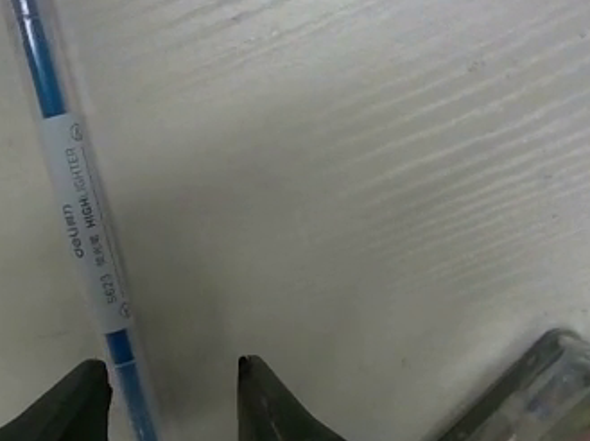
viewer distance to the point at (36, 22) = 147 mm.
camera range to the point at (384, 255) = 159 mm.
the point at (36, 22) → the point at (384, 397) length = 113 mm.
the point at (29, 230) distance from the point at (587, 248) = 122 mm.
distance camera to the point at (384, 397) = 166 mm.
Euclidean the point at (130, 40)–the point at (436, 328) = 92 mm.
